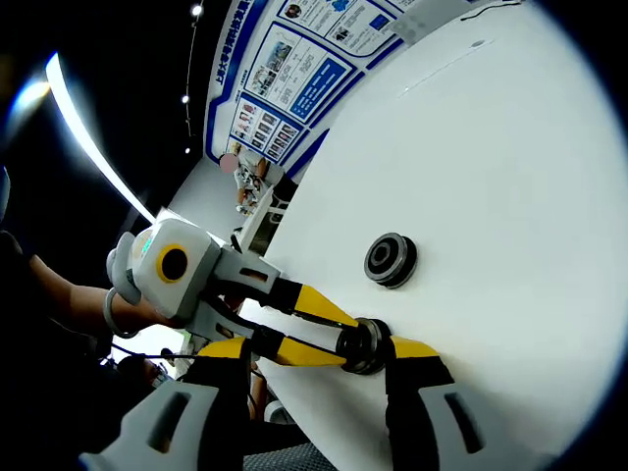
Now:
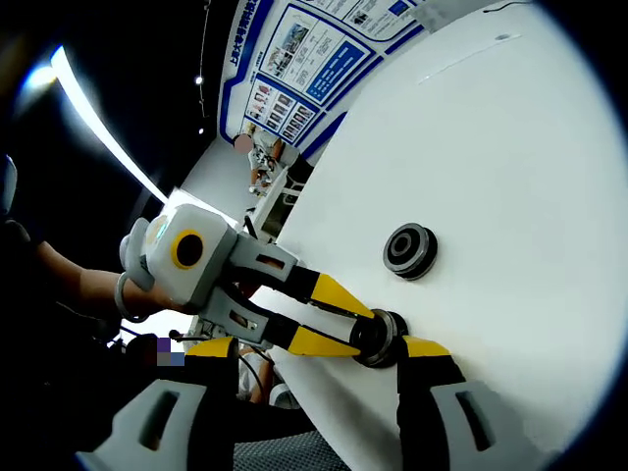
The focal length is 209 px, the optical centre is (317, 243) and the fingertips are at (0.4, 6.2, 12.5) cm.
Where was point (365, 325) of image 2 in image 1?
[350, 334]
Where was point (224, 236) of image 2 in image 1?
[207, 250]
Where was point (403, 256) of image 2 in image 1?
[383, 265]
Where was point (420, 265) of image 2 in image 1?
[400, 272]
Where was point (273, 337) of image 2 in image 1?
[259, 348]
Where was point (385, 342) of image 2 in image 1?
[371, 349]
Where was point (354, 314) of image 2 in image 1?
[338, 323]
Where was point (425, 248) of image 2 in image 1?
[404, 256]
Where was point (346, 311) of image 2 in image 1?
[330, 321]
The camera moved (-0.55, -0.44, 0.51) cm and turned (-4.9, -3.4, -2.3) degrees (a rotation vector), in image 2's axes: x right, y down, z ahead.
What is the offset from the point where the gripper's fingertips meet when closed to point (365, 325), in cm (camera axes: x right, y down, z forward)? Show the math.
Match in image 1: (350, 334)
Lens distortion: small
Corrected for the turn = (350, 334) rotated by (4.9, 3.4, 2.3) degrees = (358, 316)
Disparity in y = 316 − 325 = -9 px, too small to triangulate
Depth ≈ 13.8 cm
Right of the camera ≈ 3.4 cm
Down from the camera ≈ 5.9 cm
Offset = (right, down, depth) − fingertips = (3.4, 5.9, 13.8) − (0.4, 6.2, 12.5) = (3.0, -0.3, 1.3) cm
If I closed now, would that point be between the fingertips? maybe
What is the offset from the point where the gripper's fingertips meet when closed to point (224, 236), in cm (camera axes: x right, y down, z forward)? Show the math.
Match in image 1: (207, 250)
Lens distortion: small
Corrected for the turn = (207, 250) rotated by (4.9, 3.4, 2.3) degrees = (222, 228)
Disparity in y = 228 − 236 = -8 px, too small to triangulate
Depth ≈ 13.6 cm
Right of the camera ≈ -6.6 cm
Down from the camera ≈ -0.4 cm
Offset = (right, down, depth) − fingertips = (-6.6, -0.4, 13.6) − (0.4, 6.2, 12.5) = (-7.0, -6.6, 1.1) cm
If I closed now, would that point be between the fingertips? no
